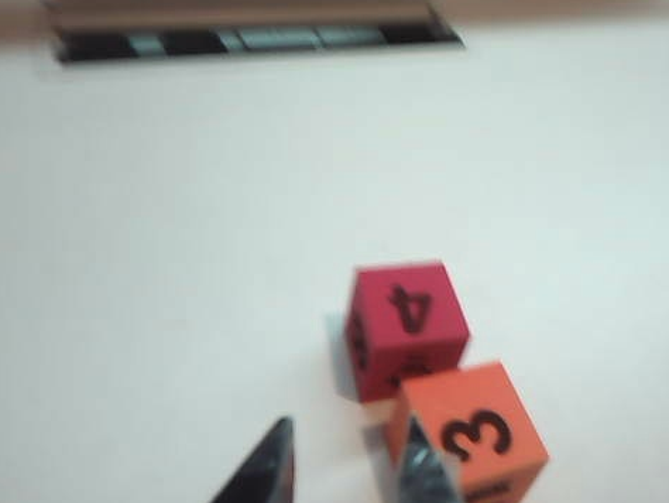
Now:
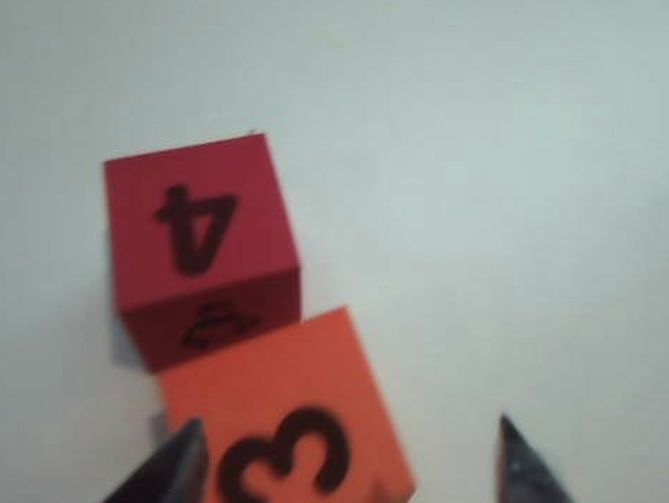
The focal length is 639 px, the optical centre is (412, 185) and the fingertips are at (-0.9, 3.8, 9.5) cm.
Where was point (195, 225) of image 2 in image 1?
[411, 307]
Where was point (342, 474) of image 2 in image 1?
[507, 445]
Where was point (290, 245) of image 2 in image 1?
[464, 323]
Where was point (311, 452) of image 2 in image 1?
[489, 432]
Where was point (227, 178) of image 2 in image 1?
[425, 285]
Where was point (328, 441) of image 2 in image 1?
[497, 428]
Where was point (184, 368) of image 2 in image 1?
[414, 380]
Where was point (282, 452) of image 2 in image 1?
[474, 430]
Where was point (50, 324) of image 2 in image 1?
[295, 366]
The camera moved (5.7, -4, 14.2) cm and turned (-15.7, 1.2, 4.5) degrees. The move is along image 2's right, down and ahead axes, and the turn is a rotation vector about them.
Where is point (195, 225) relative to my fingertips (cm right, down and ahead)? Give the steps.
Same point in image 1: (411, 307)
Lens distortion: small
With the camera's turn undone = (411, 307) rotated by (15.7, -1.2, -4.5) degrees = (400, 131)
Parallax in x = 400 - 195 = 205 px
Pixels from centre = 400 - 412 = -12 px
Depth = (focal length * move right - pixels from centre * move ahead) / parallax = (639 * 5.7 - (-12) * 14.2) / 205 = (3642.3 - (-170.4)) / 205 = 3812.7 / 205 = 18.6 cm
Right of the camera = (x - centre x) * depth / focal length = (195 - 412) * 18.6 / 639 = -6.3 cm
Down from the camera = (y - centre y) * depth / focal length = (225 - 185) * 18.6 / 639 = 1.2 cm
From the fingertips = (right, down, depth) - fingertips = (-6.3, 1.2, 18.6) - (-0.9, 3.8, 9.5) = (-5.4, -2.6, 9.1) cm
Is that point where the fingertips would close? no
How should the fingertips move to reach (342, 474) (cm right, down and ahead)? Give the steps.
Same point in image 1: (507, 445)
Lens distortion: small
With the camera's turn undone = (507, 445) rotated by (15.7, -1.2, -4.5) degrees = (500, 250)
Parallax in y = 250 - 474 = -224 px
Pixels from centre = 250 - 185 = 65 px
Depth = (focal length * move down - pixels from centre * move ahead) / parallax = (639 * (-4) - 65 * 14.2) / (-224) = (-2556 - 923) / (-224) = -3479 / (-224) = 15.5 cm
Right of the camera = (x - centre x) * depth / focal length = (342 - 412) * 15.5 / 639 = -1.7 cm
Down from the camera = (y - centre y) * depth / focal length = (474 - 185) * 15.5 / 639 = 7.0 cm
From the fingertips = (right, down, depth) - fingertips = (-1.7, 7.0, 15.5) - (-0.9, 3.8, 9.5) = (-0.8, 3.2, 6.0) cm
Is that point where the fingertips would close? no
